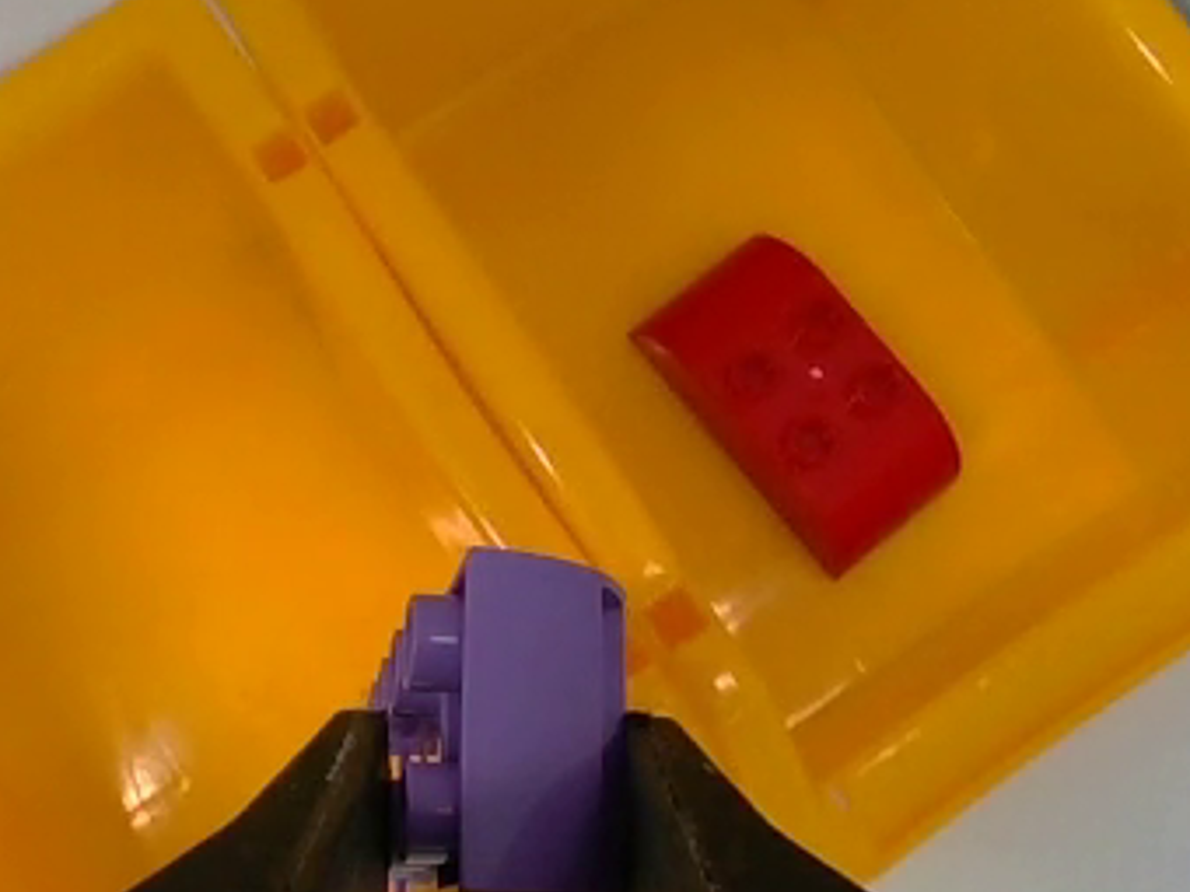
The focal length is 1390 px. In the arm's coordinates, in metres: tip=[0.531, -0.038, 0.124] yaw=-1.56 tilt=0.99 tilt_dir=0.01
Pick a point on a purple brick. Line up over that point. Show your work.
Purple brick: at (523, 711)
Spot straight below the gripper: (503, 746)
Offset right in the picture ≈ 0.002 m
Offset up in the picture ≈ 0.003 m
Picture right, in the arm's axes = (cos(yaw), sin(yaw)) = (cos(-1.56), sin(-1.56)) = (0.011, -1.000)
Picture up, in the arm's axes = (-sin(yaw), cos(yaw)) = (1.000, 0.011)
Move = offset right × picture right + offset up × picture up = 0.002 × (0.011, -1.000) + 0.003 × (1.000, 0.011) = (0.003, -0.002) m
Target = tip + move = (0.531, -0.038) + (0.003, -0.002) = (0.534, -0.040) m
Distance to move = √(0.003² + (-0.002)²) = 0.004 m
Lined up before the move (within 0.02 m)? 0.004 < 0.02, so yes
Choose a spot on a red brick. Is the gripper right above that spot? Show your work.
Red brick: at (796, 404)
Spot straight below the gripper: (503, 746)
Offset right in the picture ≈ 0.053 m
Offset up in the picture ≈ 0.062 m
Picture right, in the arm's axes = (cos(yaw), sin(yaw)) = (cos(-1.56), sin(-1.56)) = (0.011, -1.000)
Picture up, in the arm's axes = (-sin(yaw), cos(yaw)) = (1.000, 0.011)
Move = offset right × picture right + offset up × picture up = 0.053 × (0.011, -1.000) + 0.062 × (1.000, 0.011) = (0.063, -0.052) m
Target = tip + move = (0.531, -0.038) + (0.063, -0.052) = (0.594, -0.090) m
Distance to move = √(0.063² + (-0.052)²) = 0.082 m
Lined up (within 0.02 m)? 0.082 ≥ 0.02, so no
